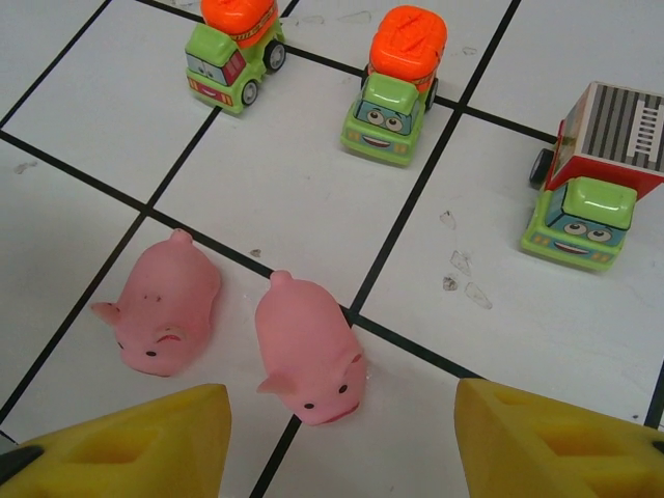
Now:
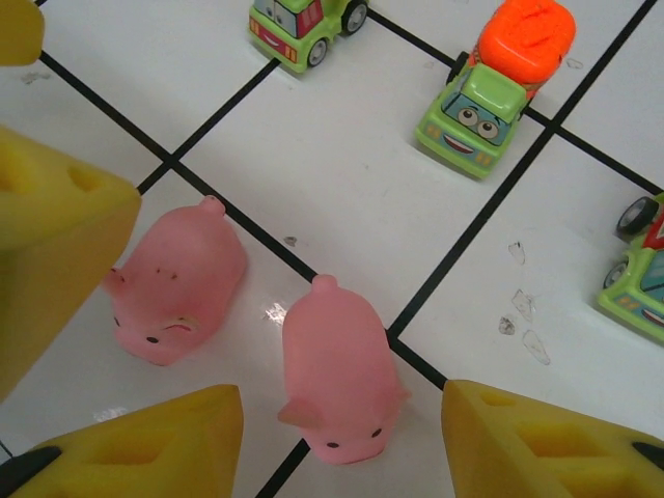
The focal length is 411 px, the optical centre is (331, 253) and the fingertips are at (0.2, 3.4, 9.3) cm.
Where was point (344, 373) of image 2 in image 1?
[307, 345]
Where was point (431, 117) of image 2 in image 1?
[348, 124]
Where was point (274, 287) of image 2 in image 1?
[249, 294]
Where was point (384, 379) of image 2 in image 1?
[342, 344]
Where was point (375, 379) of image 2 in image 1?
[334, 345]
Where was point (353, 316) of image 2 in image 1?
[307, 299]
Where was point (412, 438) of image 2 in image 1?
[385, 394]
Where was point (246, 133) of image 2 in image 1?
[204, 172]
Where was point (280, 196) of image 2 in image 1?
[240, 218]
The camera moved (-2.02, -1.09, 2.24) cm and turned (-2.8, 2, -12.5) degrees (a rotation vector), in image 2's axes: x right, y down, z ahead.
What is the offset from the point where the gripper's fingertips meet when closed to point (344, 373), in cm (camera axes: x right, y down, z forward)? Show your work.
Match in image 1: (307, 345)
Lens distortion: small
With the camera's turn undone = (307, 345) rotated by (2.8, -2, 12.5) degrees = (276, 316)
Shift in x = 276 - 344 = -68 px
Pixels from centre = 276 - 331 = -55 px
Depth = (focal length * move right - pixels from centre * move ahead) / shift = (411 * (-2.02) - (-55) * 2.24) / (-68) = (-830.22 - (-123.2)) / (-68) = -707.02 / (-68) = 10.4 cm
Right of the camera = (x - centre x) * depth / focal length = (344 - 331) * 10.4 / 411 = 0.3 cm
Down from the camera = (y - centre y) * depth / focal length = (373 - 253) * 10.4 / 411 = 3.0 cm
From the fingertips = (right, down, depth) - fingertips = (0.3, 3.0, 10.4) - (0.2, 3.4, 9.3) = (0.1, -0.4, 1.1) cm
Between the fingers? maybe
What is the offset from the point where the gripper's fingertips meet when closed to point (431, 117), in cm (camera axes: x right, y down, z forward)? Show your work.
Match in image 1: (348, 124)
Lens distortion: small
With the camera's turn undone = (348, 124) rotated by (2.8, -2, 12.5) degrees = (364, 107)
Shift in x = 364 - 431 = -67 px
Pixels from centre = 364 - 331 = 33 px
Depth = (focal length * move right - pixels from centre * move ahead) / shift = (411 * (-2.02) - 33 * 2.24) / (-67) = (-830.22 - 73.92) / (-67) = -904.14 / (-67) = 13.5 cm
Right of the camera = (x - centre x) * depth / focal length = (431 - 331) * 13.5 / 411 = 3.3 cm
Down from the camera = (y - centre y) * depth / focal length = (117 - 253) * 13.5 / 411 = -4.5 cm
From the fingertips = (right, down, depth) - fingertips = (3.3, -4.5, 13.5) - (0.2, 3.4, 9.3) = (3.1, -7.9, 4.2) cm
Between the fingers? no
